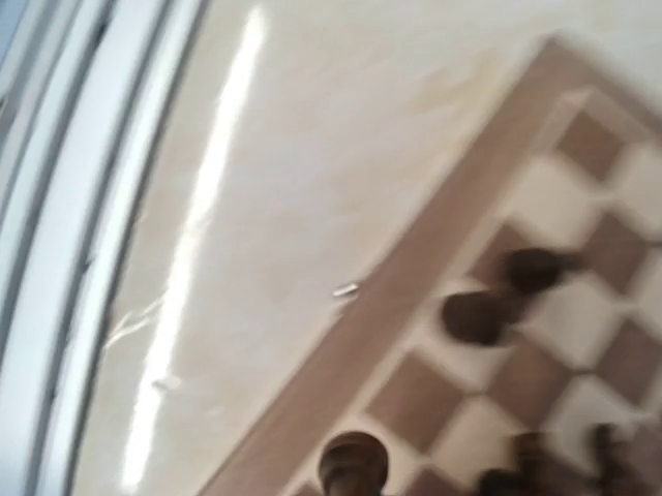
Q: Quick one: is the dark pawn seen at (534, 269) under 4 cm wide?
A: yes
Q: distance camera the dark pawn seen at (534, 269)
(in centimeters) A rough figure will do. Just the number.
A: 19
